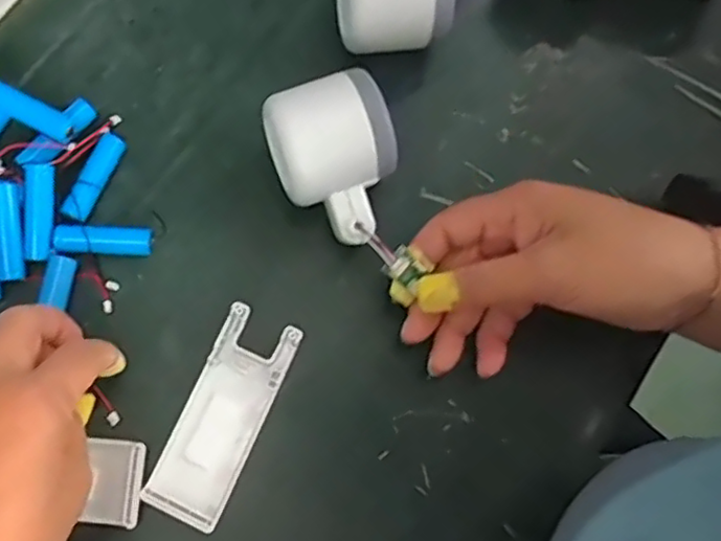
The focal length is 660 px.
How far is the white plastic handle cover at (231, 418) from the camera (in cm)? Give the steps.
Opposite edges: (287, 326), (189, 527)
True size: about 11.2 cm
Size in the image = sqrt((287 - 189)^2 + (527 - 326)^2) = 224 px
Depth = focal length * true size / size in the image = 660 * 11.2 / 224 = 33.0 cm
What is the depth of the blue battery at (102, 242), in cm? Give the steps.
Opposite edges: (52, 238), (152, 242)
True size: about 5.3 cm
Size in the image = sqrt((152 - 52)^2 + (242 - 238)^2) = 100 px
Depth = focal length * true size / size in the image = 660 * 5.3 / 100 = 35.0 cm
